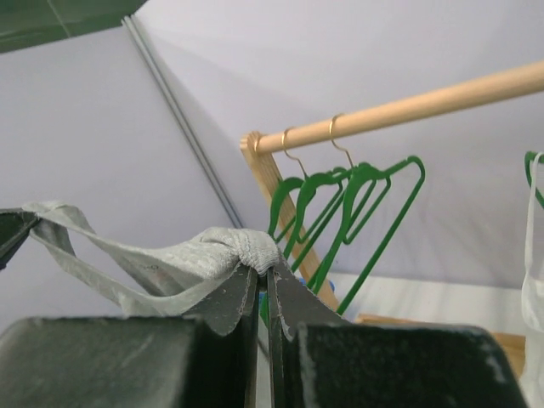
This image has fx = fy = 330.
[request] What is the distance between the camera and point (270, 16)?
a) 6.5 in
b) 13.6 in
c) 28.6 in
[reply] c)
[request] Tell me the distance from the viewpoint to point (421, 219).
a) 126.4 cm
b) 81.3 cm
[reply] b)
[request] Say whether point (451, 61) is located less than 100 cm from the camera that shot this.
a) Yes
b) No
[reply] a)
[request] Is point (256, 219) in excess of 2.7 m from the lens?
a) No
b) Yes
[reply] a)
